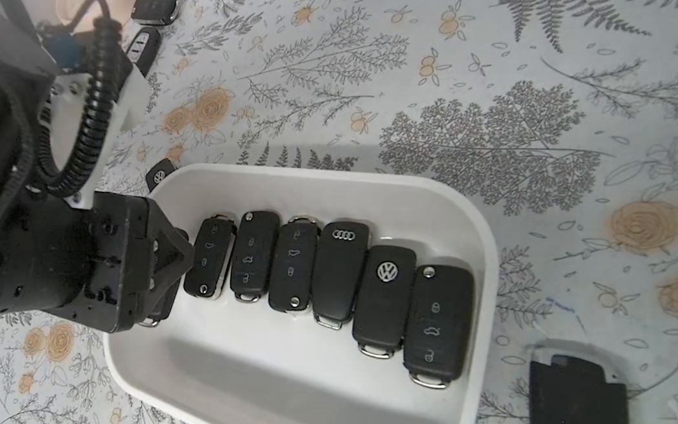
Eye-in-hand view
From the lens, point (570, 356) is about 27 cm away.
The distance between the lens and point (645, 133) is 32 cm.
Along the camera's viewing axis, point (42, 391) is 36 cm out.
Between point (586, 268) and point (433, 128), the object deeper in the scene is point (433, 128).
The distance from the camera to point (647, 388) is 27 cm.
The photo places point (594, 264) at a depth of 29 cm.
